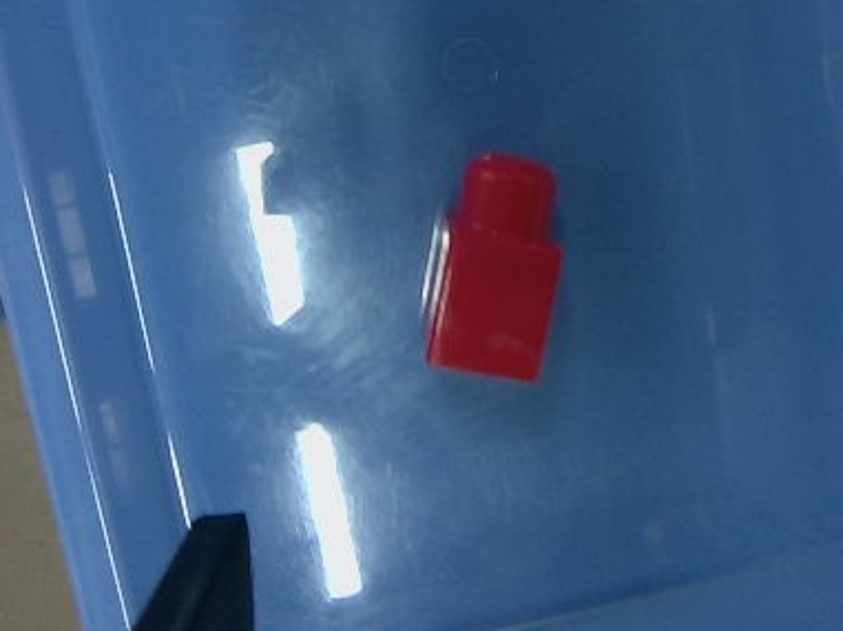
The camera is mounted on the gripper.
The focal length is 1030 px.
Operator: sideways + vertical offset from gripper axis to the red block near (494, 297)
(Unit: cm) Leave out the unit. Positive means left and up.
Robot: (+0.9, +0.8)
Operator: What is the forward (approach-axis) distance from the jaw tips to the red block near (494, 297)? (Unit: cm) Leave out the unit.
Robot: 11.8
